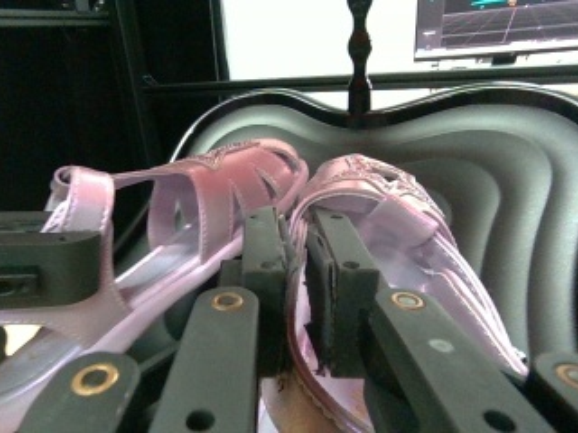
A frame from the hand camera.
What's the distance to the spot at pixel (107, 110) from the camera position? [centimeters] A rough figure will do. approximately 122 cm
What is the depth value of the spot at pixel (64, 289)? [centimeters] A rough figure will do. approximately 12 cm
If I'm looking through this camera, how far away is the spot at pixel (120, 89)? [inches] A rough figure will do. approximately 49 in
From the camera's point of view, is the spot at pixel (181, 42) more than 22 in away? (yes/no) yes
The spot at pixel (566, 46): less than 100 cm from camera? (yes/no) no
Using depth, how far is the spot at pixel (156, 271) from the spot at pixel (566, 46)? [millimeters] approximately 1594 mm
